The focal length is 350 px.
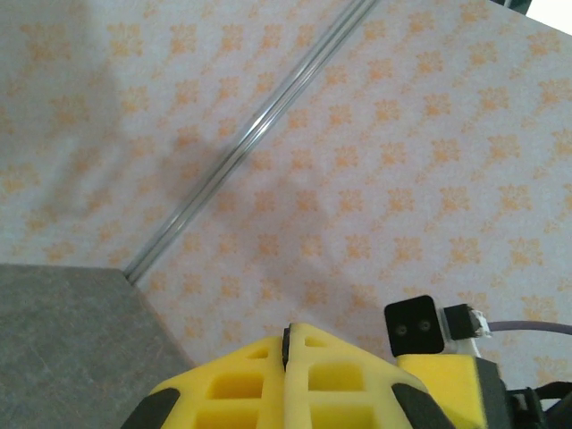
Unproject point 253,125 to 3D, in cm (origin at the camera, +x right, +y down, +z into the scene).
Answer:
(-6.3, -19.9, 77.8)

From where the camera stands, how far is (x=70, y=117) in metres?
0.494

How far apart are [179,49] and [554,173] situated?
0.650 metres

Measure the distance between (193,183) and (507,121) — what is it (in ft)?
2.078

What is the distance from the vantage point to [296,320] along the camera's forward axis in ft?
2.296

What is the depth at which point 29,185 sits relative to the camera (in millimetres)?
519

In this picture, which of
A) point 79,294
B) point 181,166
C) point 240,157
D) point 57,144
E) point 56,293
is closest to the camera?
point 57,144

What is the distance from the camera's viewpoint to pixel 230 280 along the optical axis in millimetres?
764

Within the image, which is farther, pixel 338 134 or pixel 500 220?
pixel 338 134

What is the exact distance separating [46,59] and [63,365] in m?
0.414

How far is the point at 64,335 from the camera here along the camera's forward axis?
543 millimetres

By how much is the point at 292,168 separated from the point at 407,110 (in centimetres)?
25.9

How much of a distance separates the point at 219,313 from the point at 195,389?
730 millimetres

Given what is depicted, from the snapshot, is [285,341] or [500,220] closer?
[285,341]

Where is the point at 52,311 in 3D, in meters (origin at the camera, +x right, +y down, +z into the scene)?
(-0.372, 0.156, 0.565)

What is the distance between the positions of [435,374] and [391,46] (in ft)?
2.394

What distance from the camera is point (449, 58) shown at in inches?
26.91

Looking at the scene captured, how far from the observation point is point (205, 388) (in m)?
0.062

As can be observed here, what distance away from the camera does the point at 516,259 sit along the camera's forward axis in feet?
1.935

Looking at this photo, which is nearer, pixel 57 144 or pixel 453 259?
pixel 57 144

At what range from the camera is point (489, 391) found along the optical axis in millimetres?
160

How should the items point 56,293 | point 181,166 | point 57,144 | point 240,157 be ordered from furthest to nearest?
point 240,157
point 181,166
point 56,293
point 57,144

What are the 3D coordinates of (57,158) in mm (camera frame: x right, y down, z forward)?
(-336, -85, 522)
